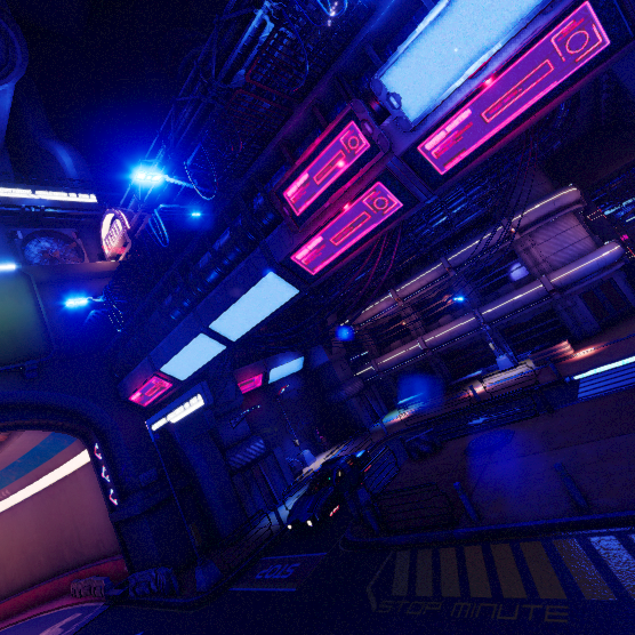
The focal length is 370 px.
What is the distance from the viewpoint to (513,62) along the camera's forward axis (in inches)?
294

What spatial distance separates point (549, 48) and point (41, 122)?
4475cm

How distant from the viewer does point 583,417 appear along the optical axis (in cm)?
1375

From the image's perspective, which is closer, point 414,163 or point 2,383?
point 414,163

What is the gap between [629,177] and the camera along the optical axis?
30.4 metres

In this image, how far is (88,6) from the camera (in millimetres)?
49572

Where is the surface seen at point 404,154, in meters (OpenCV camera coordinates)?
(2.17, -4.11, 9.07)

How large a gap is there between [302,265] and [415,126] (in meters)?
5.39

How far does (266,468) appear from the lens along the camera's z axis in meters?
22.6

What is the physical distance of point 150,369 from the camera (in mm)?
18386

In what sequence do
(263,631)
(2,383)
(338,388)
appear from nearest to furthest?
1. (263,631)
2. (2,383)
3. (338,388)

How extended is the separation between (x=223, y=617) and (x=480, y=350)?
78.5ft

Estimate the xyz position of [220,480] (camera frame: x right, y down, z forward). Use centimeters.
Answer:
(-532, 883, 2026)

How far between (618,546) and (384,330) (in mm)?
26120

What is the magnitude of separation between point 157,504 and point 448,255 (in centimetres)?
2506

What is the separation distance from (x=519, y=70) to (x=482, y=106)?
2.88 feet

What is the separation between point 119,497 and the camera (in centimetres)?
2128

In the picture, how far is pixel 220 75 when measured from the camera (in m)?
18.1

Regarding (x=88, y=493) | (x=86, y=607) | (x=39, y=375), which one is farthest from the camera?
(x=88, y=493)

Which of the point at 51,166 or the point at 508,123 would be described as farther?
the point at 51,166

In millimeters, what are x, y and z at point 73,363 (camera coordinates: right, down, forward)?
(-13824, 2560, 20226)

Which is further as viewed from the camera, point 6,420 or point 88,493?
point 88,493

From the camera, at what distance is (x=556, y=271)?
24417 millimetres
